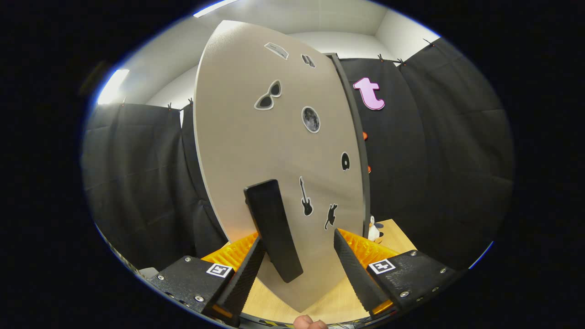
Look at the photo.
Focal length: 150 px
From the lens, point 188,148 is about 91.1 centimeters away.
Between point 386,98 and point 218,228, the more distant from the lens is point 218,228.
In this image, the depth of point 388,214 is roughly 75.5 centimeters.
